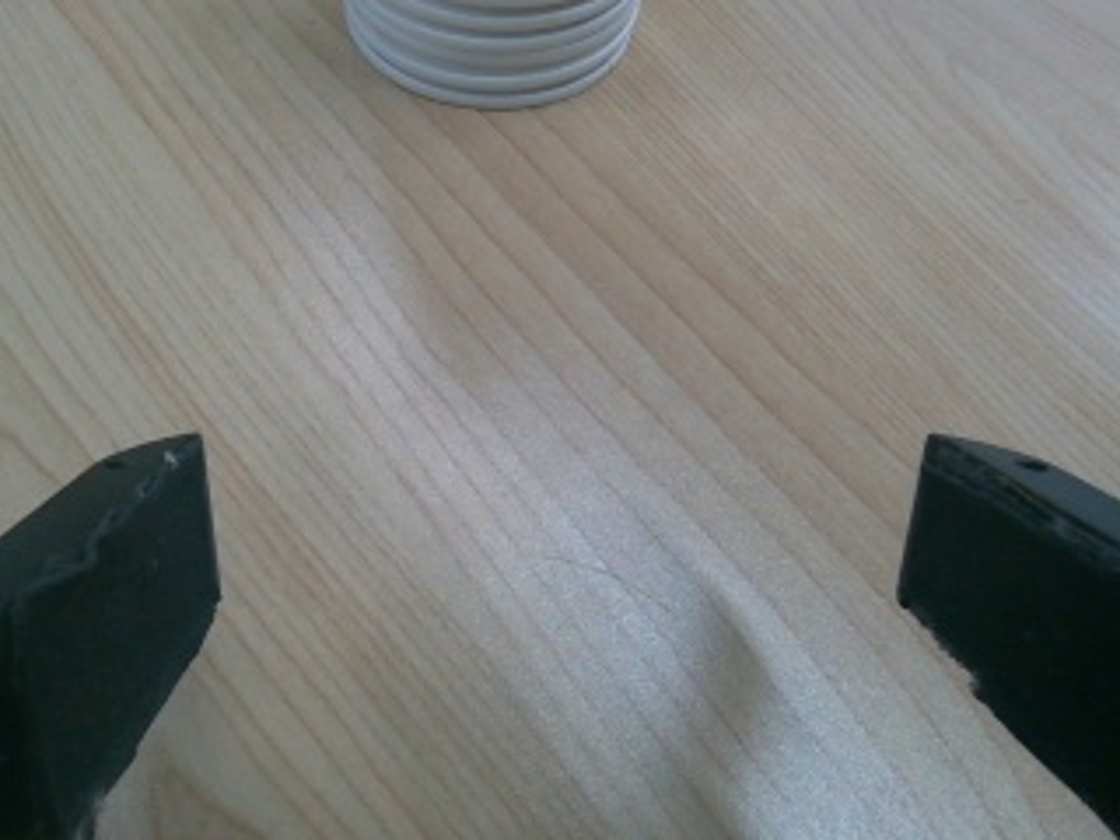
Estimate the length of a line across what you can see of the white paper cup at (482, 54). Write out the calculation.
Physical size ≈ 6.1 cm
Edges: (365, 54), (621, 54)
Size in pixels = 621 - 365 = 256 px
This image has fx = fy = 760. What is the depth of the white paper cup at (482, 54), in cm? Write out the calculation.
Depth = focal length * physical size / size in pixels = 760 * 6.1 / 256 = 18.1 cm
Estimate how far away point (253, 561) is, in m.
0.129
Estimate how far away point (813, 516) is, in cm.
13.6
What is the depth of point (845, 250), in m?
0.164
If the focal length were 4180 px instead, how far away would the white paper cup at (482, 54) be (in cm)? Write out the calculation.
Depth = focal length * physical size / size in pixels = 4180 * 6.1 / 256 = 99.6 cm
